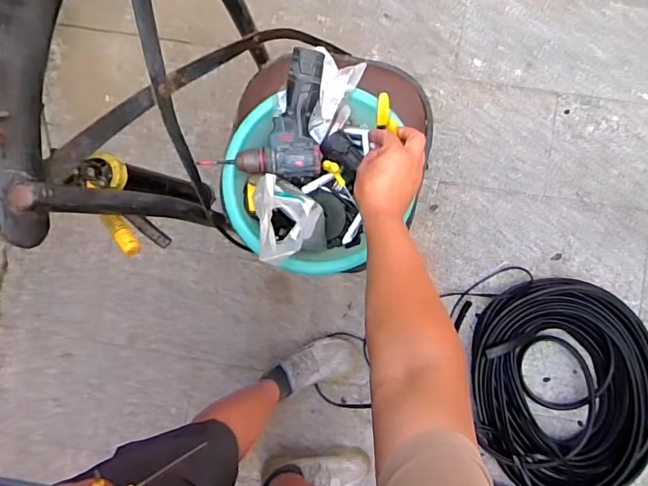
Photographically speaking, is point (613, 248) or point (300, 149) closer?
point (300, 149)

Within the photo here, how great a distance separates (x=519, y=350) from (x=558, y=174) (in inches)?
20.97

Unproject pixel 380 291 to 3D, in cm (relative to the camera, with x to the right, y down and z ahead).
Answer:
(7.1, 5.9, 58.1)

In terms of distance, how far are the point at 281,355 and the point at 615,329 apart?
0.949 metres

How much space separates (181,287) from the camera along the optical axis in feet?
4.763

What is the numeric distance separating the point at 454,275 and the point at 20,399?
4.292 ft

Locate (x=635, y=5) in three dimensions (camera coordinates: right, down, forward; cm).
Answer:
(97.3, -74.3, 142.7)

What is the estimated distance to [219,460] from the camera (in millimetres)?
828

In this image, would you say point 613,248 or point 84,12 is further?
point 84,12

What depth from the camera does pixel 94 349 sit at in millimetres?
1487

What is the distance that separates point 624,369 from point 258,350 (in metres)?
1.046

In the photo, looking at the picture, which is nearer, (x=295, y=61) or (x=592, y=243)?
(x=295, y=61)

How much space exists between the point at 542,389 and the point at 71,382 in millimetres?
1372

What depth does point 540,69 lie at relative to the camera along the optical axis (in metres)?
1.415

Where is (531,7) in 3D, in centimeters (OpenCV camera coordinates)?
(63.3, -71.4, 141.6)

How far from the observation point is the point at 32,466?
1.446 m

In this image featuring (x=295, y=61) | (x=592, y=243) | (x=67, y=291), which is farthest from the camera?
(x=67, y=291)

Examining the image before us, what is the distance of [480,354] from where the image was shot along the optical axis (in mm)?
1316

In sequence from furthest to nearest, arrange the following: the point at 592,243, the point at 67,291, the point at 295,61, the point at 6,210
1. the point at 67,291
2. the point at 592,243
3. the point at 295,61
4. the point at 6,210

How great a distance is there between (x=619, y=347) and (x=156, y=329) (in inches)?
52.48

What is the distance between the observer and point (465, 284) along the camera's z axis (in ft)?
4.480

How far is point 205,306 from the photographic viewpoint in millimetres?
1443

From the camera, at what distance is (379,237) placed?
62.4 centimetres
